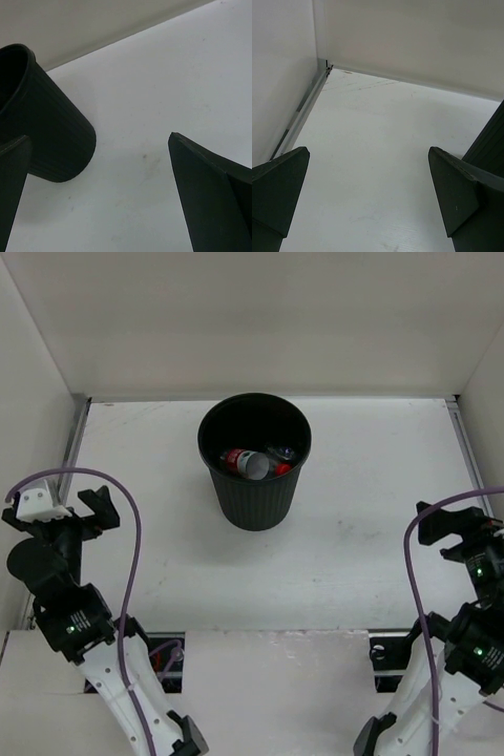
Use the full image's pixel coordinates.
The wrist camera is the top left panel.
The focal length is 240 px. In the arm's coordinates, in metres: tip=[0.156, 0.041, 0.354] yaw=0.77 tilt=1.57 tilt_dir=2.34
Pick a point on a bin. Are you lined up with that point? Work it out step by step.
Bin: pixel (18, 118)
Where the gripper would land, going straight down: (210, 239)
Offset right in the image ≈ -0.216 m
Offset up in the image ≈ 0.159 m
Image right, in the arm's axes = (cos(yaw), sin(yaw)) = (cos(0.77), sin(0.77)) = (0.718, 0.696)
Image up, in the arm's axes = (-sin(yaw), cos(yaw)) = (-0.696, 0.718)
Move = offset right × image right + offset up × image up = -0.216 × (0.718, 0.696) + 0.159 × (-0.696, 0.718) = (-0.266, -0.036) m
Goal = tip + move = (0.156, 0.041) + (-0.266, -0.036) = (-0.110, 0.005) m
Length of the move = √((-0.266)² + (-0.036)²) = 0.268 m
Lined up (within 0.02 m)? 0.268 ≥ 0.02, so no
